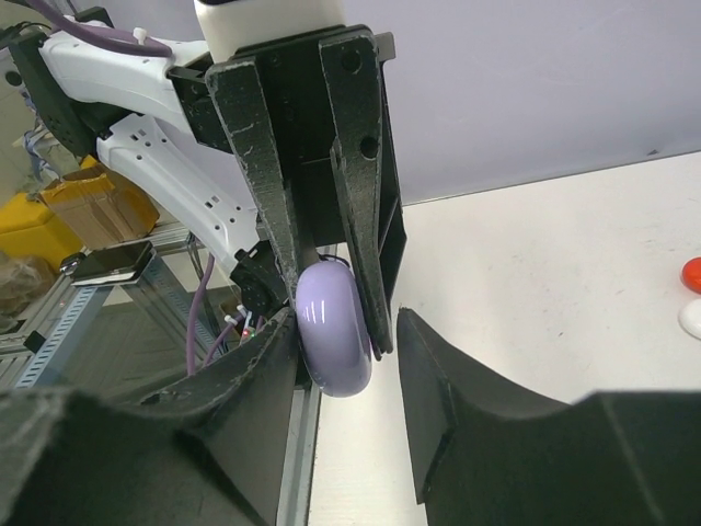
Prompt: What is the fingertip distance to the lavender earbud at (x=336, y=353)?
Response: 1.7cm

